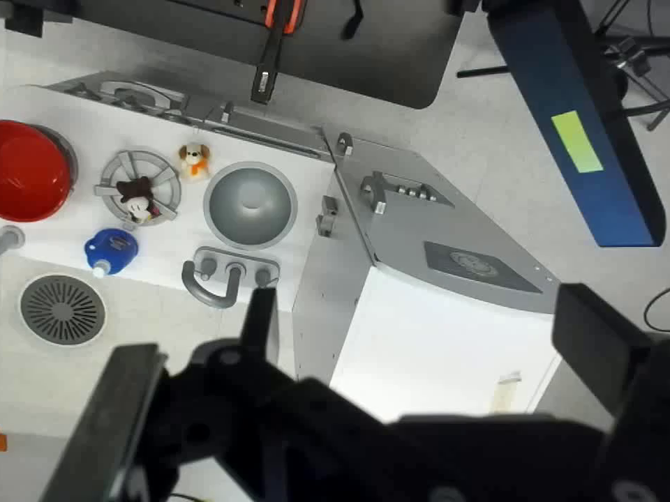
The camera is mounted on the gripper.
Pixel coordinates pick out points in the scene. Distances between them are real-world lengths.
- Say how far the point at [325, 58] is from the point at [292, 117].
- It comes to 77.9 centimeters.
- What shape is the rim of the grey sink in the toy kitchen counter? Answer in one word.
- Round
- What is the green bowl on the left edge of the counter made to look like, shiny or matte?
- The bowl is red, and it looks shiny.
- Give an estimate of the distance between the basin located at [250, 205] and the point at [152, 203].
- Close to 16.6 centimeters.
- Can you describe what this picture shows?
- A view from above of a white and grey toy kitchen with a sink, a tap and a stove burner, with small toys and a red bowl on it and dark gripper parts in the foreground.
